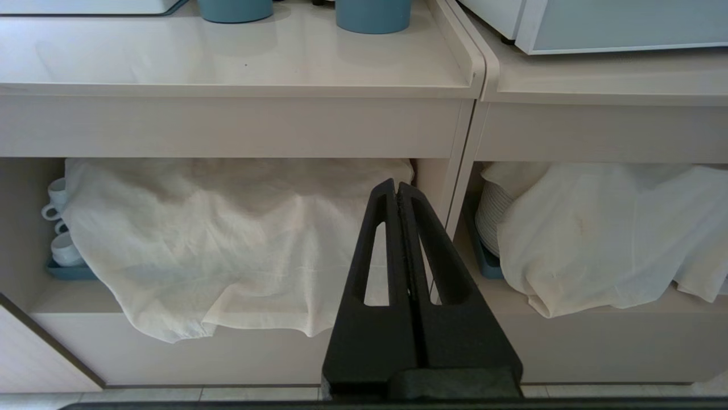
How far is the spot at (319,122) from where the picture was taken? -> ~459mm
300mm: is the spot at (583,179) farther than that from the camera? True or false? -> true
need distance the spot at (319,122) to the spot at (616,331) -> ~832mm
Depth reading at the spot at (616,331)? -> ~833mm
